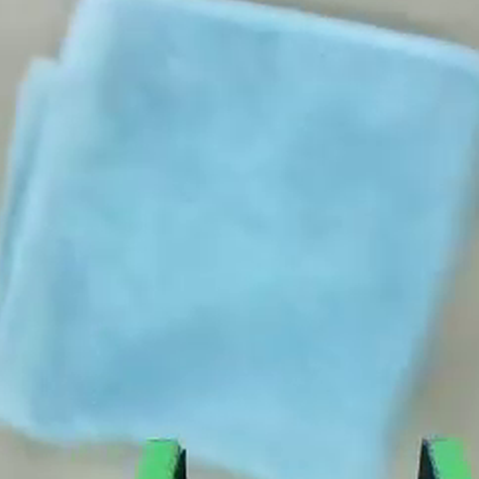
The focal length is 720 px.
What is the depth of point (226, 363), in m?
0.294
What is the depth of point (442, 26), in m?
0.265
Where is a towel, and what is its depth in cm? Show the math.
Position in the image: (244, 181)
Opposite edges: (6, 185), (441, 286)
Span in the image = sqrt((441 - 6)^2 + (286 - 185)^2) = 447 px
Actual span: about 18.8 cm
Distance from the camera = focal length * actual span / span in the image = 720 * 18.8 / 447 = 30.3 cm
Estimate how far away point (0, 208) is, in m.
0.295
